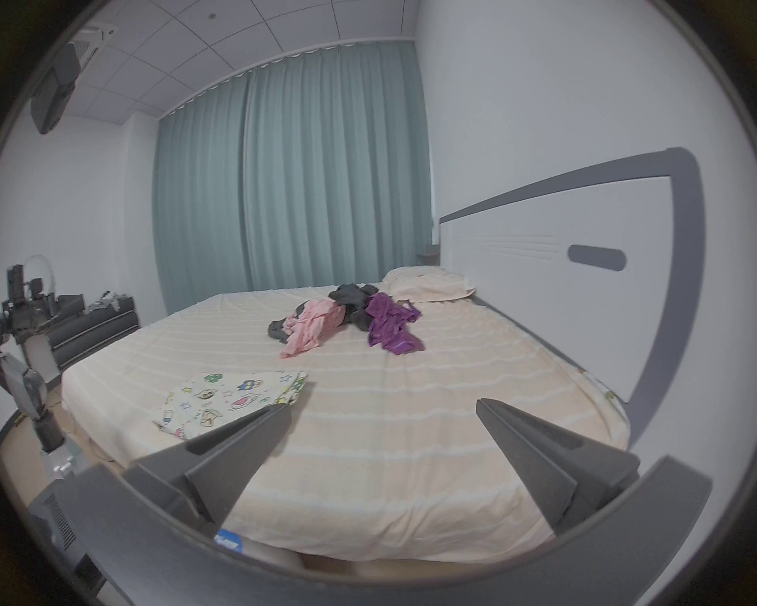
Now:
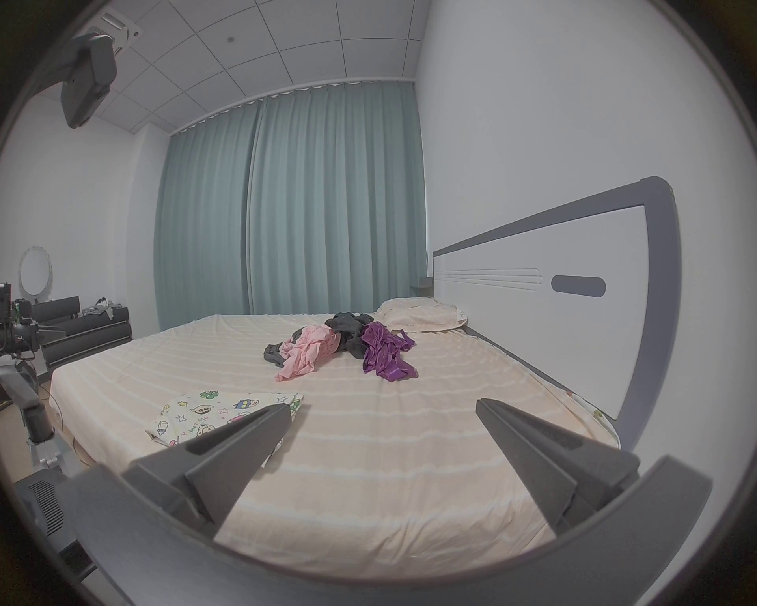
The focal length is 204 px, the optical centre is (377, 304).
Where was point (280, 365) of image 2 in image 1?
[284, 341]
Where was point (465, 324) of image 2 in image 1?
[473, 294]
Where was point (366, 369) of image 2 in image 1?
[371, 343]
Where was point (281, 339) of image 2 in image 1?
[285, 314]
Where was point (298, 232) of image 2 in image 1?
[298, 204]
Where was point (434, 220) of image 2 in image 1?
[439, 185]
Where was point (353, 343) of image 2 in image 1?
[357, 315]
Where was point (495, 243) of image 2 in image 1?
[506, 209]
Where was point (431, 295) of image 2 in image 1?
[437, 263]
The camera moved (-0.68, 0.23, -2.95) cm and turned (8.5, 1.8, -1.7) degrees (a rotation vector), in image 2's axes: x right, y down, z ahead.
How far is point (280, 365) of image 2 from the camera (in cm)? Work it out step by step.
In image 1: (284, 341)
Lens distortion: too large to triangulate
Depth ≈ 63.8 cm
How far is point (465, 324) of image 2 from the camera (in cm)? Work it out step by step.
In image 1: (473, 294)
Lens distortion: small
Without the rotation = (473, 294) rotated by (-8.5, -1.8, 1.7) degrees = (466, 327)
Shift in y = 327 - 324 = 3 px, too small to triangulate
Depth ≈ 97.1 cm
